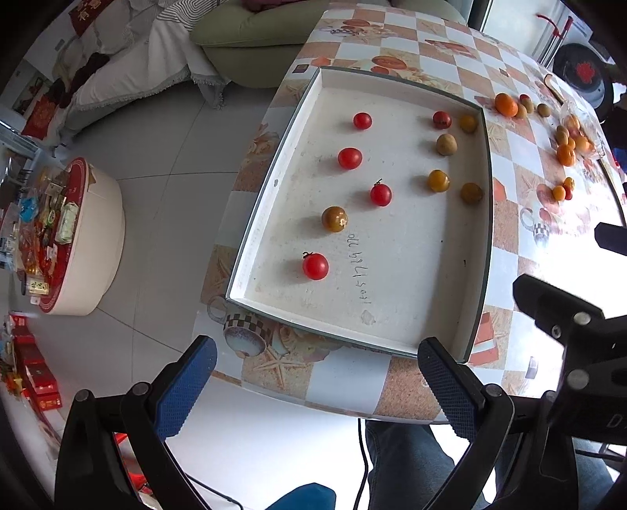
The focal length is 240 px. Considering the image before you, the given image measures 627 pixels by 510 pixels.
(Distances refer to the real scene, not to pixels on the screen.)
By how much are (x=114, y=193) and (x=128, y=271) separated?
378mm

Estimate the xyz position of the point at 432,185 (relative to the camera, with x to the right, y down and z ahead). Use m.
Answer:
(0.111, -0.078, 0.202)

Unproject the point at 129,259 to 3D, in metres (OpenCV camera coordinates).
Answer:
(-0.889, -0.040, 0.903)

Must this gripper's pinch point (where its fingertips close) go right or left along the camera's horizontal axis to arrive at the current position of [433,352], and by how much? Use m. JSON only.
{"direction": "right", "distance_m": 0.051}

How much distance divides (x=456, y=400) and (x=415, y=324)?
0.445 ft

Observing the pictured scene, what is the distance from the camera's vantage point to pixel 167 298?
0.845 meters

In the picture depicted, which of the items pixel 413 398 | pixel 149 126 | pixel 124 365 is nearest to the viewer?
pixel 413 398

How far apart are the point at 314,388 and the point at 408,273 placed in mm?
134

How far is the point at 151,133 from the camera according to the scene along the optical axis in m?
1.011

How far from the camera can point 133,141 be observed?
1.030 m

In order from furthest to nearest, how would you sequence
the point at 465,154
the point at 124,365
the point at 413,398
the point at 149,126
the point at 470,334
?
the point at 149,126, the point at 124,365, the point at 465,154, the point at 413,398, the point at 470,334

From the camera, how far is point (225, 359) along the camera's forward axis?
0.215 m

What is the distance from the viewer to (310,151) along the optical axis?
0.235 meters

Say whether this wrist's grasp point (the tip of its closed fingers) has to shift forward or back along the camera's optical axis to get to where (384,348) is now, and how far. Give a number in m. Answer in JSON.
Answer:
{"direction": "forward", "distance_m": 0.043}

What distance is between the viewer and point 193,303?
828 millimetres

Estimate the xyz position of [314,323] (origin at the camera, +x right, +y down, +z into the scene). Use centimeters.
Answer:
(-0.1, 4.6, 19.9)

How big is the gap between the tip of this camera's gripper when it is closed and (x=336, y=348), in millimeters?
83

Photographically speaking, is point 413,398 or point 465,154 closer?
point 413,398

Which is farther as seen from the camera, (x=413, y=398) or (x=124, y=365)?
(x=124, y=365)

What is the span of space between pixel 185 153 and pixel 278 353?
1120 millimetres

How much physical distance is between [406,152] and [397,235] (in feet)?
0.316

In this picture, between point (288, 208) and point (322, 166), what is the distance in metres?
0.057

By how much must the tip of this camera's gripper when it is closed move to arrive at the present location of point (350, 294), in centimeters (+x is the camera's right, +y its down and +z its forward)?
(3.0, -1.2, 7.6)

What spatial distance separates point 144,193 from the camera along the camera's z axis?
37.18 inches

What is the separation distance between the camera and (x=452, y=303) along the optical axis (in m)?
0.196

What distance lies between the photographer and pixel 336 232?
20.5 centimetres

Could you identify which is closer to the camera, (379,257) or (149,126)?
(379,257)
